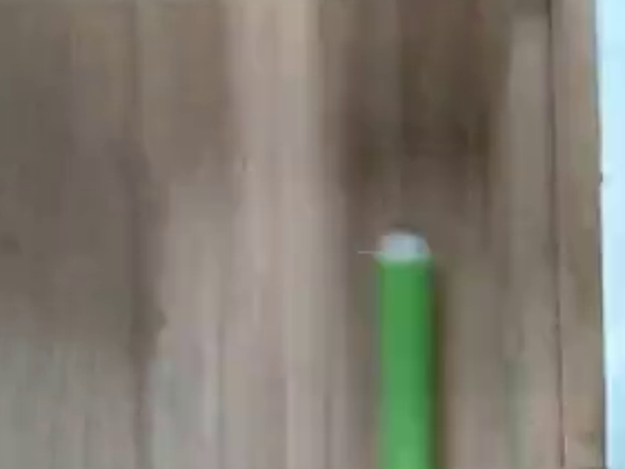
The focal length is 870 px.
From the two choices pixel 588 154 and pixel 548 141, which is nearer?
pixel 588 154

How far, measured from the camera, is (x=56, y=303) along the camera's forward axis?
23.6 centimetres

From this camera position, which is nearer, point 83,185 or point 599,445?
point 599,445

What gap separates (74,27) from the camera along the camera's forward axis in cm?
22.6

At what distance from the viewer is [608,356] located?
16.6 cm

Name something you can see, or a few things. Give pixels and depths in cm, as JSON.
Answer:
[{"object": "open drawer", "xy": [270, 312], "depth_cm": 23.4}]

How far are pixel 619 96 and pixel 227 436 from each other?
141mm

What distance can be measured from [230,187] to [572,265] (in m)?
0.094

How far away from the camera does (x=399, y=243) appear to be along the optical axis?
0.729 feet

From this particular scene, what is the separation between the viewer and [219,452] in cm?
24.1

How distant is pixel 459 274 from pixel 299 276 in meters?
0.042

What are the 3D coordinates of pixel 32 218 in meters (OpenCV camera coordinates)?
(-0.071, -0.003, 0.232)

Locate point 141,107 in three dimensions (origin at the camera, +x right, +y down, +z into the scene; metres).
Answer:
(-0.042, -0.032, 0.229)

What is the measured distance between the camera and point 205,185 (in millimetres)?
231

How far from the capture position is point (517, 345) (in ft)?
0.696

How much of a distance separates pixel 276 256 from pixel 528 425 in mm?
79

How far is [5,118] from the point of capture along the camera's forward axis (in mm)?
229
